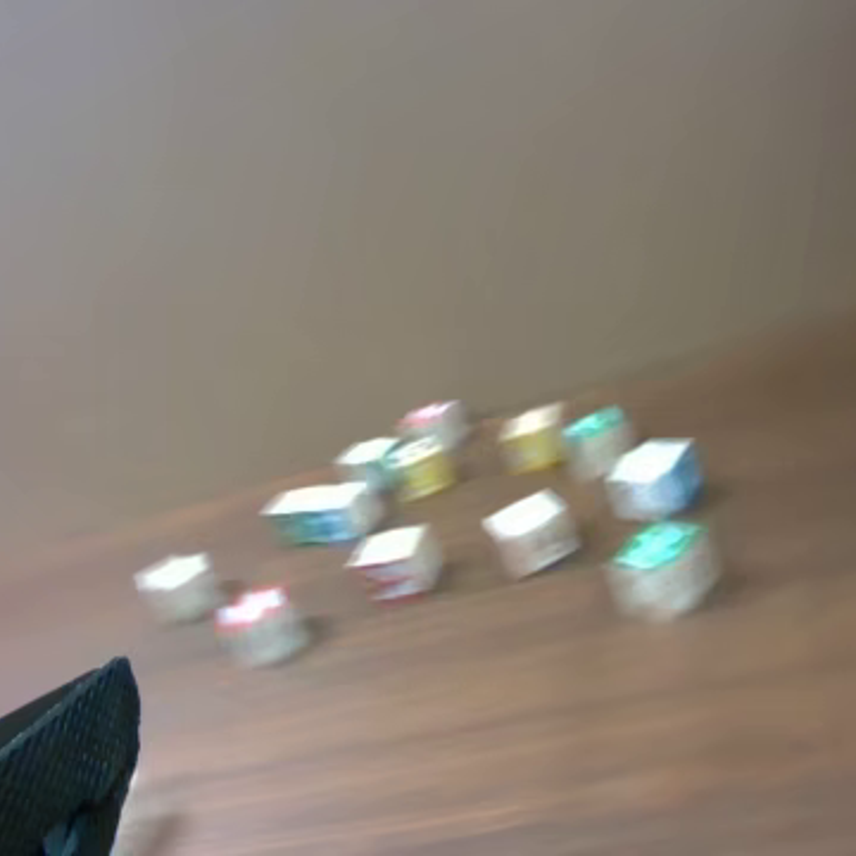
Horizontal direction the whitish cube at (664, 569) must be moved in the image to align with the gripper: left.
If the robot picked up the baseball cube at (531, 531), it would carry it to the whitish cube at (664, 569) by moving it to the right in the frame.
